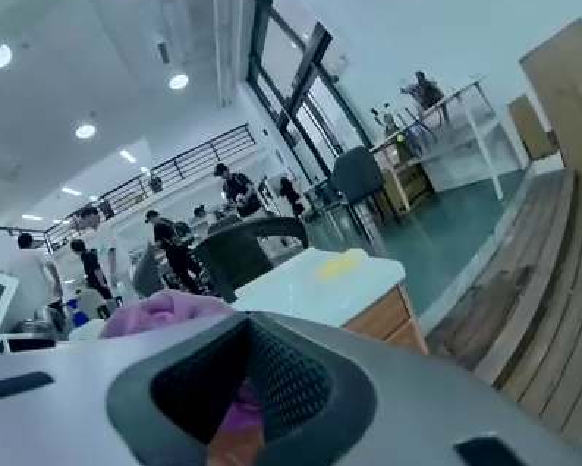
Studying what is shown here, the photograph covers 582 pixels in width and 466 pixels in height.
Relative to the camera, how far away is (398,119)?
1.605 m

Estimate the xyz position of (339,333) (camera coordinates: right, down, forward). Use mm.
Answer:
(21, 42, 90)

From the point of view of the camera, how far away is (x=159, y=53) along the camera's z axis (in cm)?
316.1

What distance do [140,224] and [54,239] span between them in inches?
95.75

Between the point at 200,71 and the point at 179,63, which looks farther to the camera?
the point at 200,71

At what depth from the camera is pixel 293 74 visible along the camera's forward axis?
12.290 ft

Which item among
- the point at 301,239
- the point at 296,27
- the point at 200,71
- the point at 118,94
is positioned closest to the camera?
the point at 301,239

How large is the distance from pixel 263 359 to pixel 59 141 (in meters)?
6.519

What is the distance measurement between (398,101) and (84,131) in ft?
20.468

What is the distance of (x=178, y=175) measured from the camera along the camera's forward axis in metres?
5.310

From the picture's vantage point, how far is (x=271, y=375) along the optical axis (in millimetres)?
89

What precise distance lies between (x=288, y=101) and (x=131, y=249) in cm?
531.4

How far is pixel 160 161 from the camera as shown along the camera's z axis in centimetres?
517.8

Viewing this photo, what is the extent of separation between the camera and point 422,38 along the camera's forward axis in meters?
1.491

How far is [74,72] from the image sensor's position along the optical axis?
217.8cm

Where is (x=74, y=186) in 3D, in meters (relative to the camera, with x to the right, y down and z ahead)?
(-5.697, -1.091, 4.088)

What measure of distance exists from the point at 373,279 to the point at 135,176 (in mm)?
6491

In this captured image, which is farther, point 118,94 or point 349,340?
point 118,94

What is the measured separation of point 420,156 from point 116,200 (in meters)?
6.540

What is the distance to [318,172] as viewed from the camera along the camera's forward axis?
503.1cm

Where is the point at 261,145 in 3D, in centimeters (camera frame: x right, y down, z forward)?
(-75.2, -234.8, 561.7)

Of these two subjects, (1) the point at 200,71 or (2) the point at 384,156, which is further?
(1) the point at 200,71

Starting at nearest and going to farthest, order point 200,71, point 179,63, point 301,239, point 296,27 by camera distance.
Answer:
1. point 301,239
2. point 296,27
3. point 179,63
4. point 200,71
